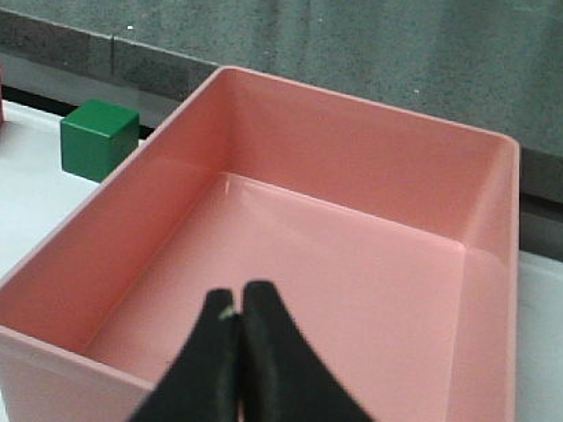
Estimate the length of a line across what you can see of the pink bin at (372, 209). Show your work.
Real size ≈ 25.7 cm
Edges: (22, 260), (514, 291)
Size in the image = sqrt((514 - 22)^2 + (291 - 260)^2) = 493 px
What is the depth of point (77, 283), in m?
0.385
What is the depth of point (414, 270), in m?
0.513
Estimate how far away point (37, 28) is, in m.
0.611
